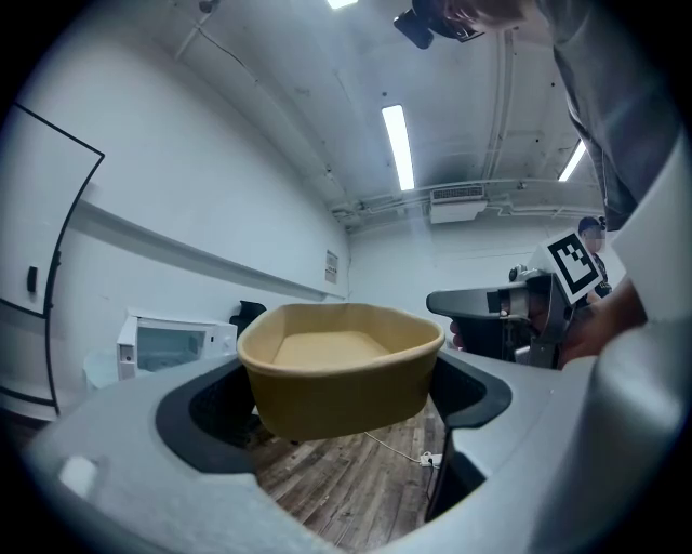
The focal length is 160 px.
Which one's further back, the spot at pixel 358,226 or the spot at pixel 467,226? spot at pixel 358,226
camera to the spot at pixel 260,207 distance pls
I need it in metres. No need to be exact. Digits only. 1.5
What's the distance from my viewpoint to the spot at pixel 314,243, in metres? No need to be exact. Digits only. 2.4
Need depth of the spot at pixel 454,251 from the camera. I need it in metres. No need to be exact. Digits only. 2.8
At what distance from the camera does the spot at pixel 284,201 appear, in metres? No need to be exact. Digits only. 1.9
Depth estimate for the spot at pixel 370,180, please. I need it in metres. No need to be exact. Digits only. 2.4
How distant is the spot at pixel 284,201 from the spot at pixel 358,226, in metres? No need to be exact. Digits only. 2.0
